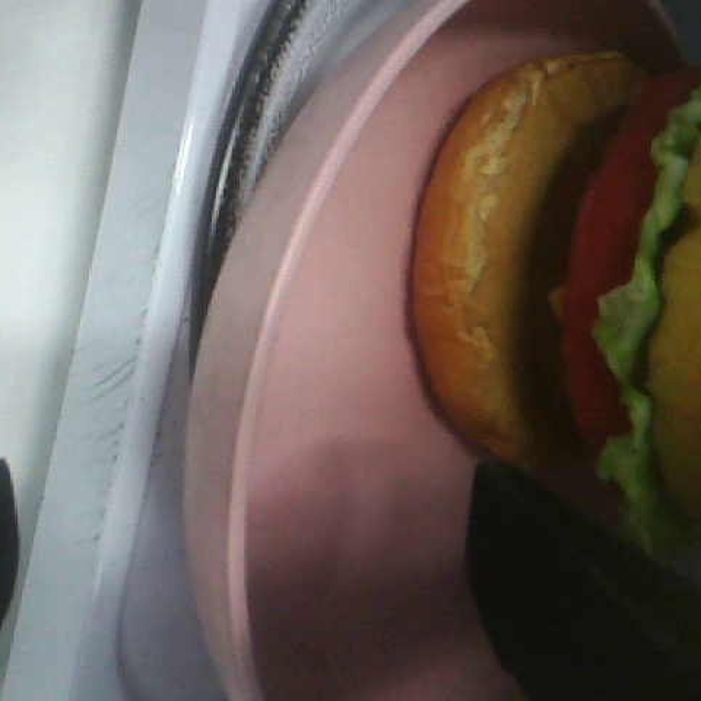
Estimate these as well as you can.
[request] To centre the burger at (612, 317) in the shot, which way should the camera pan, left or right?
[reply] Right
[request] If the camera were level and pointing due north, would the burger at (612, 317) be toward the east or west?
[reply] East
